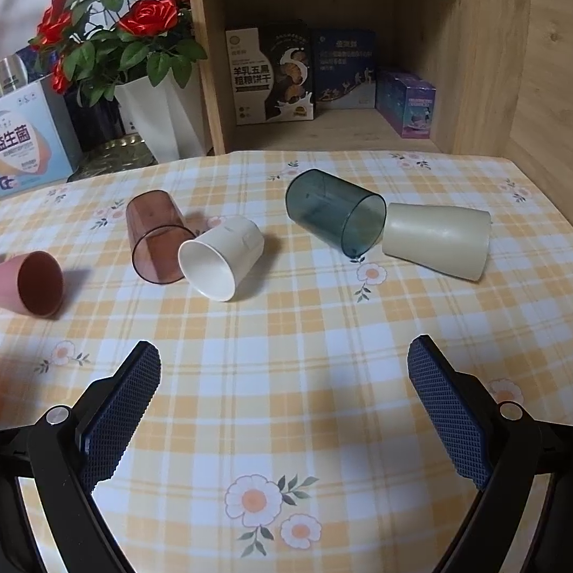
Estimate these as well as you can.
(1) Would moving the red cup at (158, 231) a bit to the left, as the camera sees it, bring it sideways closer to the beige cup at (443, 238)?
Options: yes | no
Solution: no
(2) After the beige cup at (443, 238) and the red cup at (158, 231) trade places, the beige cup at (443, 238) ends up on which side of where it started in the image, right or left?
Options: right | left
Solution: left
